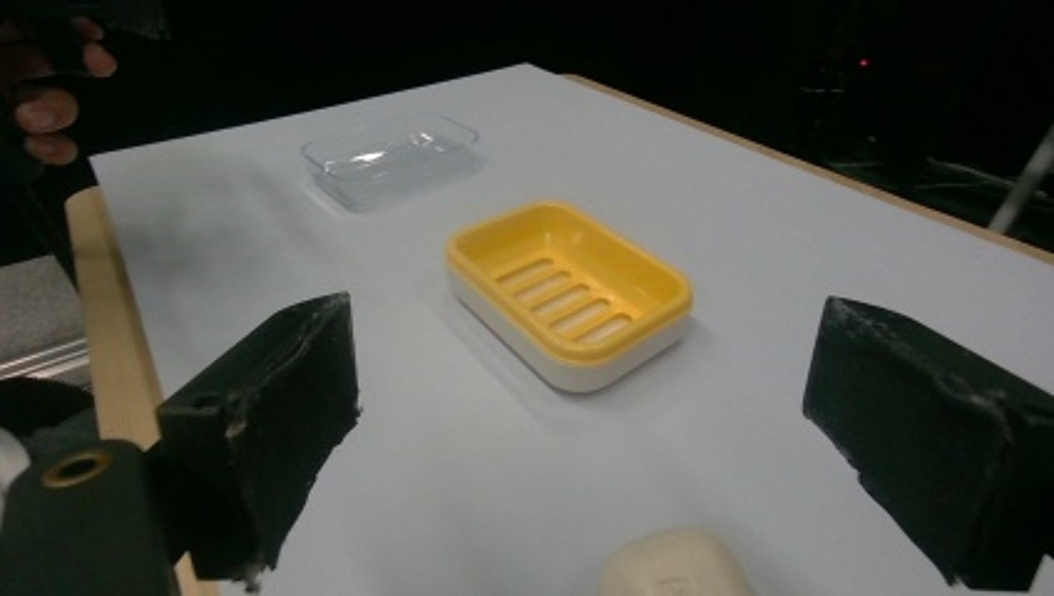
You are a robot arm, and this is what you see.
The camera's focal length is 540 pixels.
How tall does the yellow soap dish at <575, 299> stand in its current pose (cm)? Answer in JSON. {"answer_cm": 3.7}
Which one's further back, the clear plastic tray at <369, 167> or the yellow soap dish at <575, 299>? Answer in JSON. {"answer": "clear plastic tray"}
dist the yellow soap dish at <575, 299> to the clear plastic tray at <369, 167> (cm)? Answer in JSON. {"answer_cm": 26.1}
